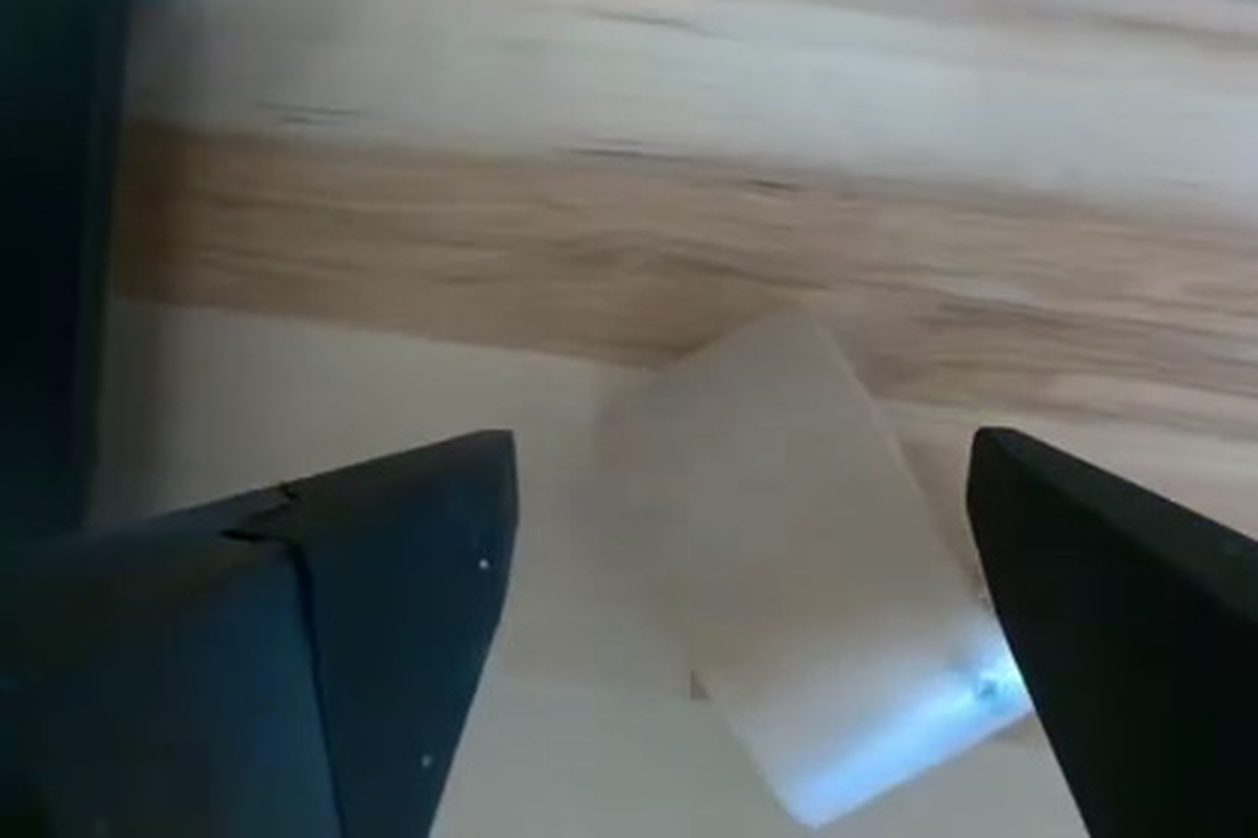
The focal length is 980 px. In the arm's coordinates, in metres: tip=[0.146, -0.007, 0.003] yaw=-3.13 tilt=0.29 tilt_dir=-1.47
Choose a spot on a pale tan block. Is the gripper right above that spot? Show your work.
Pale tan block: pixel (809, 554)
Spot straight below the gripper: (736, 453)
Error right in the image ≈ 0.009 m
Error up in the image ≈ -0.013 m
Image right, in the arm's axes = (cos(yaw), sin(yaw)) = (cos(-3.13), sin(-3.13)) = (-1.000, -0.012)
Image up, in the arm's axes = (-sin(yaw), cos(yaw)) = (0.012, -1.000)
Move = error right · image right + error up · image up = 0.009 · (-1.000, -0.012) + (-0.013) · (0.012, -1.000) = (-0.009, 0.013) m
Goal = tip + move = (0.146, -0.007) + (-0.009, 0.013) = (0.137, 0.006) m
Length of the move = √((-0.009)² + 0.013²) = 0.016 m
Lined up (within 0.02 m)? 0.016 < 0.02, so yes
